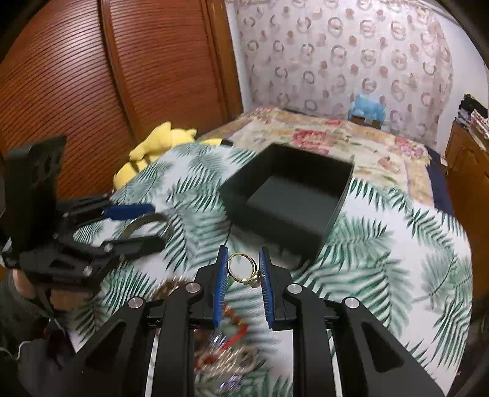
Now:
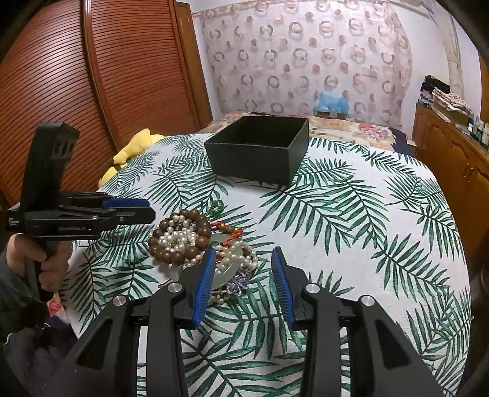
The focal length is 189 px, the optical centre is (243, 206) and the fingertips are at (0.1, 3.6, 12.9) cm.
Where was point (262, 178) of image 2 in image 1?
[285, 244]
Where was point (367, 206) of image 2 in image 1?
[392, 303]
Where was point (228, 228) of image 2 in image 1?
[234, 316]
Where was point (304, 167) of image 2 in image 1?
[337, 231]
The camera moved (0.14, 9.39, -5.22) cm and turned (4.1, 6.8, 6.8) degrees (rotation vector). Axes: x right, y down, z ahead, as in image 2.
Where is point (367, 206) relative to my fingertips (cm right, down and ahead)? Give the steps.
Match in image 1: (392, 303)
Lens distortion: too large to triangulate
Depth by eye ≈ 19.5 cm
Right of the camera ≈ 15.3 cm
Down from the camera ≈ 0.1 cm
From the fingertips = (right, down, depth) − fingertips = (15.3, 0.1, 19.5) − (0.1, 3.6, 12.9) = (15.2, -3.5, 6.6) cm
If I closed now, would that point be between the fingertips? no
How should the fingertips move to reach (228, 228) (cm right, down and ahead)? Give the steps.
Match in image 1: (234, 316)
Lens distortion: too large to triangulate
Depth by eye ≈ 20.3 cm
Right of the camera = (x − centre x) × depth ÷ focal length = (228 − 243) × 20.3 ÷ 189 = -1.6 cm
Down from the camera = (y − centre y) × depth ÷ focal length = (228 − 206) × 20.3 ÷ 189 = 2.4 cm
From the fingertips = (right, down, depth) − fingertips = (-1.6, 2.4, 20.3) − (0.1, 3.6, 12.9) = (-1.7, -1.2, 7.4) cm
If I closed now, would that point be between the fingertips? no
